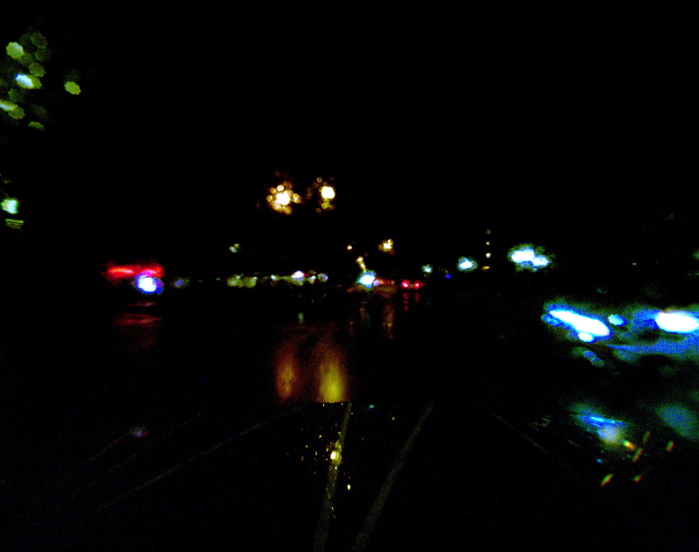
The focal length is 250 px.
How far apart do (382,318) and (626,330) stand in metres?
7.69

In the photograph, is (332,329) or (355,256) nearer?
(332,329)

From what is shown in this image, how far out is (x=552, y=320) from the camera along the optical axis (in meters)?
4.12

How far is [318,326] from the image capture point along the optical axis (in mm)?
9161

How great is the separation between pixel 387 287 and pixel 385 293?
3976 centimetres

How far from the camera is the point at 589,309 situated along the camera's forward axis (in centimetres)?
418

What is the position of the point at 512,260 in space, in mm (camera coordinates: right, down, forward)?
(36784, -4225, 55833)

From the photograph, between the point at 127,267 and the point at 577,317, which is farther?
the point at 127,267

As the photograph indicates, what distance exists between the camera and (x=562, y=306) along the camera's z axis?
4.37 metres

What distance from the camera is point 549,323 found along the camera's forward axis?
4211 mm

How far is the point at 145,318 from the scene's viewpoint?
13085 millimetres

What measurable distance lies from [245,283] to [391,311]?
46.9 m

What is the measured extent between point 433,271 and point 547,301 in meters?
70.1

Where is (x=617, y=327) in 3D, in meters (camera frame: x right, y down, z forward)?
(4.09, 0.75, 3.76)

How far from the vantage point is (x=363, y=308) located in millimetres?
14608

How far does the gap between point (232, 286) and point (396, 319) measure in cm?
4615

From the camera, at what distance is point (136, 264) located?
35.2 metres

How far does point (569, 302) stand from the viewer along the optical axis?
4.44 meters

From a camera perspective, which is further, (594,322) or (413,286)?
(413,286)

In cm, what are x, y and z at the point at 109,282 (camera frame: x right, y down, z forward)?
(-3505, 50, 3558)

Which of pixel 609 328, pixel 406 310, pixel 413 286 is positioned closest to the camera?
pixel 609 328

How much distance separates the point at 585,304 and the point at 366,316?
8036 mm

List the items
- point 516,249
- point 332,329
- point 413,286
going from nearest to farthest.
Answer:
point 332,329 < point 413,286 < point 516,249
